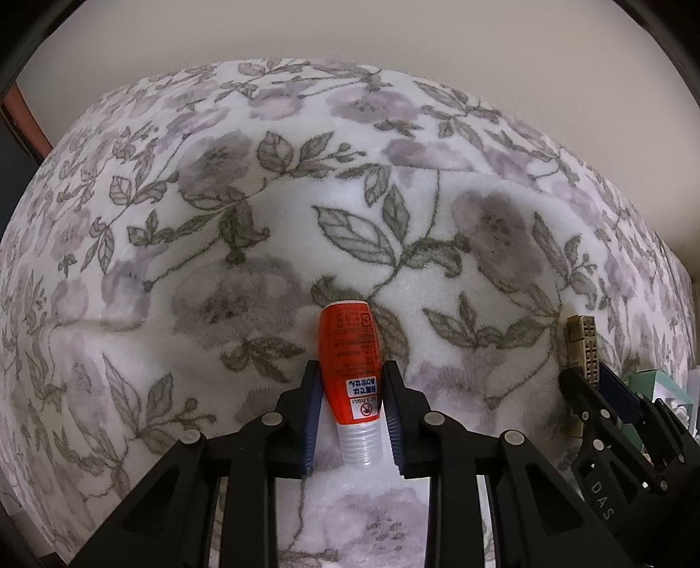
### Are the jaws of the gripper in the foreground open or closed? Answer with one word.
Open

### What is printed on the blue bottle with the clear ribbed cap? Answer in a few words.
The bottle is red, with Japanese text.

### Distance of the floral blanket located at (219, 197) relative to the surface at (243, 485)?
The floral blanket located at (219, 197) lies at a distance from the surface at (243, 485) of about 16.4 cm.

### How far away does the surface at (213, 326) sit from the point where this was shot?
From the lens, the surface at (213, 326) is about 12.8 cm away.

### For this photo, is the surface at (453, 241) or the surface at (346, 393) closer to the camera?
Of the surface at (453, 241) and the surface at (346, 393), the shallower in depth is the surface at (346, 393).

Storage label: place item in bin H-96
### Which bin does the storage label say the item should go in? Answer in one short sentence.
The item should go in bin H-96.

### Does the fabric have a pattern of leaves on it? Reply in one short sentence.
Yes, the fabric has leaves on it.

